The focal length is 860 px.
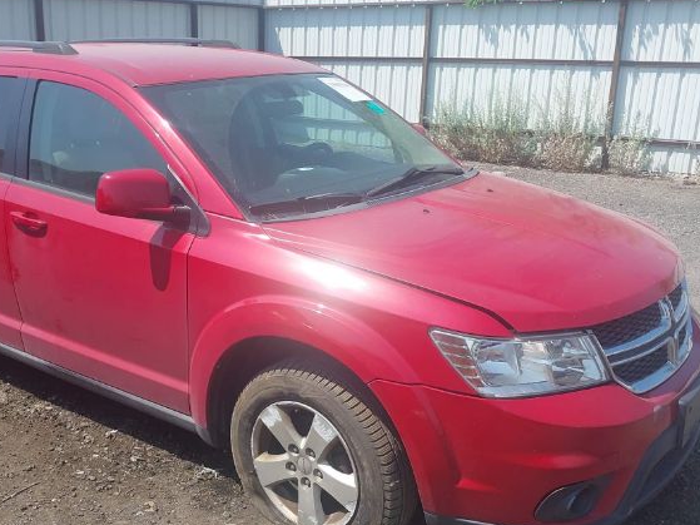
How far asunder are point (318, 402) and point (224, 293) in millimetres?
571

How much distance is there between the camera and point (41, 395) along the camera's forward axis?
15.5 feet

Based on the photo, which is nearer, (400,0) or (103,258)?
(103,258)

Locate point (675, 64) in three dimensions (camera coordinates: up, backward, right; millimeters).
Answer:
(2850, -12808, 4684)

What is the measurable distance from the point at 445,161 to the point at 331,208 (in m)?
1.14

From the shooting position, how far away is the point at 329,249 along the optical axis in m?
3.16

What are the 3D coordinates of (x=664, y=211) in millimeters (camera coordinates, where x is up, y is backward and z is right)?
(596, -10328, 3667)

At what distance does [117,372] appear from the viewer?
150 inches

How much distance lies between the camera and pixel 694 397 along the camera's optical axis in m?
3.33

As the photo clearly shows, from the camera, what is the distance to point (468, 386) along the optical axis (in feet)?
9.32

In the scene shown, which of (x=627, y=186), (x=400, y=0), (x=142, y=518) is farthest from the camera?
(x=400, y=0)

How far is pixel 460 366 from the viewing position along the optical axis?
285cm

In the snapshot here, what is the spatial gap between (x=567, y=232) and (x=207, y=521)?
6.24ft

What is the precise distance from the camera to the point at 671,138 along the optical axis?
13.0 m

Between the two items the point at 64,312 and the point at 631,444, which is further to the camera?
the point at 64,312

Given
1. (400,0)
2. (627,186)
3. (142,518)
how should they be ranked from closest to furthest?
(142,518) < (627,186) < (400,0)

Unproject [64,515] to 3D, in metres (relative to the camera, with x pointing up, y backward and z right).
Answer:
(-1.07, -3.52, -1.20)

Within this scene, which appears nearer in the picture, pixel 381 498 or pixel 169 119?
pixel 381 498

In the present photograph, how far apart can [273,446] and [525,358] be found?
3.69 feet

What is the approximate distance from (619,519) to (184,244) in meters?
1.92

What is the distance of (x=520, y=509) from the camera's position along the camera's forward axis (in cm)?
294

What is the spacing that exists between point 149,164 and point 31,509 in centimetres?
156

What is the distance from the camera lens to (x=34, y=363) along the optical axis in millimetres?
4224
